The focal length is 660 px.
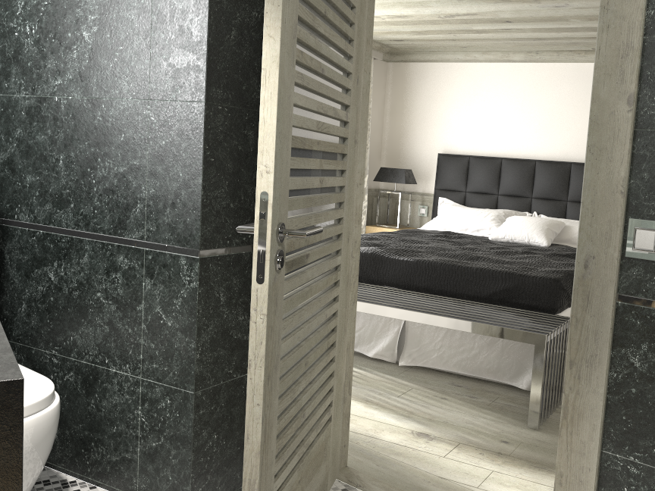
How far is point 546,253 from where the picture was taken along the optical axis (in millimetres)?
5404

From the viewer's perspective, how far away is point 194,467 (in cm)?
273

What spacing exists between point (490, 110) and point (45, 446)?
5.96 meters

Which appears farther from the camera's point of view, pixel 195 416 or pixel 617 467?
pixel 195 416

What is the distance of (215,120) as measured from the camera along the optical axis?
2590 mm

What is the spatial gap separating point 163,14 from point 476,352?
2.95 m

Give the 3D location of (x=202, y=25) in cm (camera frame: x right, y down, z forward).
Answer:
(-44, -80, 252)

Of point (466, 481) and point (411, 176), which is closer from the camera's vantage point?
point (466, 481)

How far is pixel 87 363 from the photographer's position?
9.91 feet

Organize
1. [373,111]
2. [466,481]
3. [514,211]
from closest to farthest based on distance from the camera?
[466,481] < [514,211] < [373,111]

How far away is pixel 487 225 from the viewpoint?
266 inches

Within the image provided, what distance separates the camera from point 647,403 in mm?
2040

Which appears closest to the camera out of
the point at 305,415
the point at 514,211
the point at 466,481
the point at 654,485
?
the point at 654,485

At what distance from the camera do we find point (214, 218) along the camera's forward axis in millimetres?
2648

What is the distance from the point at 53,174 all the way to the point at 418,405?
2.34 m

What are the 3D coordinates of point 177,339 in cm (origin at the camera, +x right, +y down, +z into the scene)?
(-57, 36, 271)

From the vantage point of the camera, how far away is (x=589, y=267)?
2.14 m

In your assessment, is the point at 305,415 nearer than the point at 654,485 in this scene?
No

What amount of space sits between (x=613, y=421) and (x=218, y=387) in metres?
1.54

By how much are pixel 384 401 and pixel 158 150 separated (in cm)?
217

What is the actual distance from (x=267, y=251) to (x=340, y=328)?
102cm

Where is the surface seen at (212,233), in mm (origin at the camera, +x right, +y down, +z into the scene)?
(-429, -46, 2651)

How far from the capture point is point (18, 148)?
3.18 m
